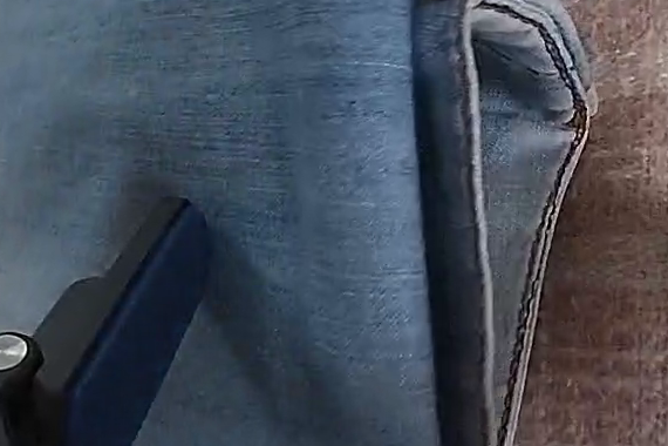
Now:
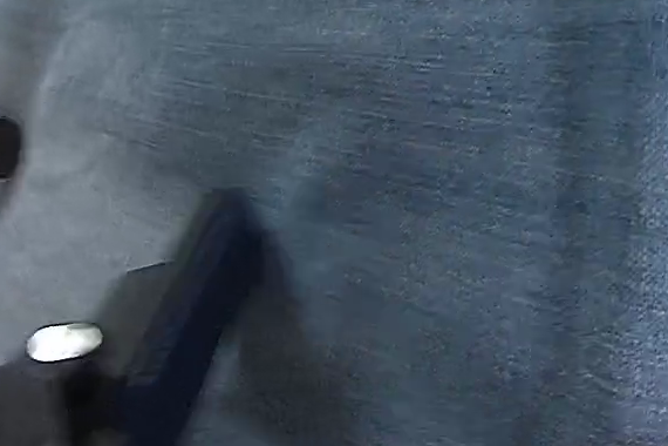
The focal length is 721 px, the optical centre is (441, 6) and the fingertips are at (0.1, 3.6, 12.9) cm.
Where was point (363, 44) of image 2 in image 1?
[136, 102]
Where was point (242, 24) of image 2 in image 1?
[55, 92]
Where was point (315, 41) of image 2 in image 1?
[102, 102]
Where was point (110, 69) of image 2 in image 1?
out of view
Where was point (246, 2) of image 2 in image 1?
[58, 75]
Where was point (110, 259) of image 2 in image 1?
out of view
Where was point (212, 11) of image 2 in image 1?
[36, 84]
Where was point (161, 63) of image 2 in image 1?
[3, 133]
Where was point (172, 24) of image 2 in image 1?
[10, 98]
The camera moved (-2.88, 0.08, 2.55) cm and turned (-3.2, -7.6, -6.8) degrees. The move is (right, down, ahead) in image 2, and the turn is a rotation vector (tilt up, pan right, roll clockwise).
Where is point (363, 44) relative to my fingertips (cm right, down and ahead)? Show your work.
In image 1: (136, 102)
Lens distortion: too large to triangulate
Estimated depth ~ 11.1 cm
Right of the camera = (x - centre x) * depth / focal length = (363 - 441) * 11.1 / 721 = -1.2 cm
Down from the camera = (y - centre y) * depth / focal length = (44 - 6) * 11.1 / 721 = 0.6 cm
Offset = (right, down, depth) - fingertips = (-1.2, 0.6, 11.1) - (0.1, 3.6, 12.9) = (-1.3, -3.0, -1.8) cm
If I closed now, would that point be between the fingertips? no
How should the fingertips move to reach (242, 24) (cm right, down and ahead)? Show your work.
In image 1: (55, 92)
Lens distortion: too large to triangulate
Estimated depth ~ 13.2 cm
Right of the camera ~ -3.8 cm
Down from the camera ~ 0.3 cm
Offset = (right, down, depth) - fingertips = (-3.8, 0.3, 13.2) - (0.1, 3.6, 12.9) = (-3.9, -3.3, 0.3) cm
If I closed now, would that point be between the fingertips? no
